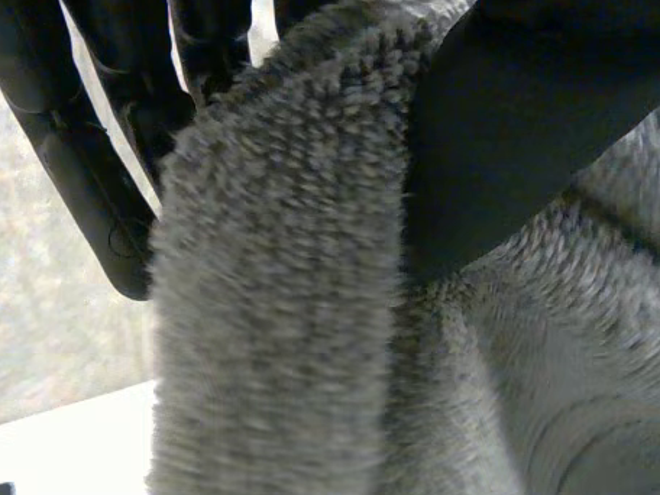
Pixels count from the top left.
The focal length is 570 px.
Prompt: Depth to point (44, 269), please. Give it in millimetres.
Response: 600 mm

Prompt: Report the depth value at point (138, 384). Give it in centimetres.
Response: 66.4 cm

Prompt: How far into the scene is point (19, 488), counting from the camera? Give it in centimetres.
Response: 43.5 cm

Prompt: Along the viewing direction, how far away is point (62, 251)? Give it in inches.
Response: 24.0 in

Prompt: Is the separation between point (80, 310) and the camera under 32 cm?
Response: no

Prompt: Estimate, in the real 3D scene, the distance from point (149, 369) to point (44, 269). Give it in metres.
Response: 0.172 m

